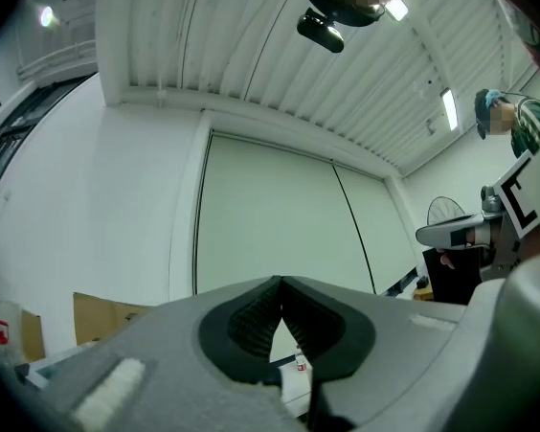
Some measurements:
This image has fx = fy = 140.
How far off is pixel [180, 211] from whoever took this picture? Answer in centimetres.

76

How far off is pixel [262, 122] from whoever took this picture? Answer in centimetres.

140

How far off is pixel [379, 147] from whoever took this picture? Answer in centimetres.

206

